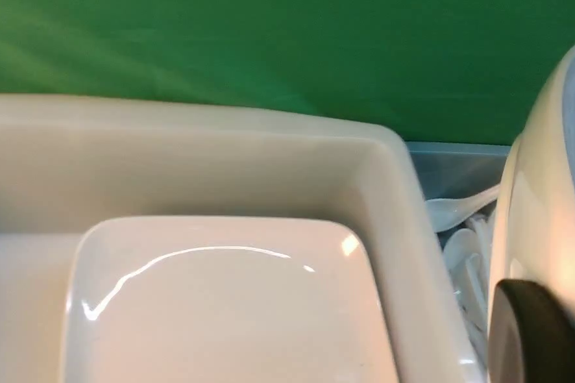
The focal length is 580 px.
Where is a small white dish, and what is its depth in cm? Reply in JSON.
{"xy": [222, 303], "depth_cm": 43.9}
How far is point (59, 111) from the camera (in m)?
0.40
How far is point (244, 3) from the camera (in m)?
0.37
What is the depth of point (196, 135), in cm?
43.1
